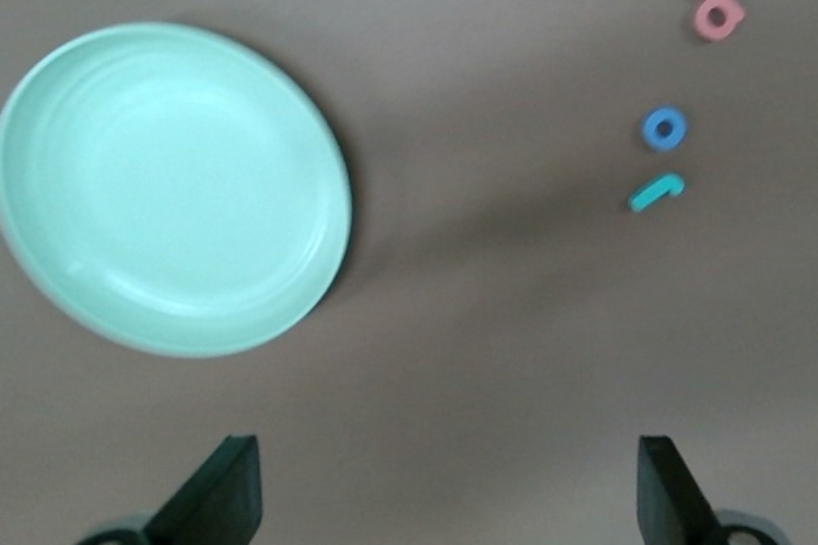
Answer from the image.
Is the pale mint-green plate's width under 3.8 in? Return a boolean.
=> False
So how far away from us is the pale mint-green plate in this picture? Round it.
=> Approximately 15 in
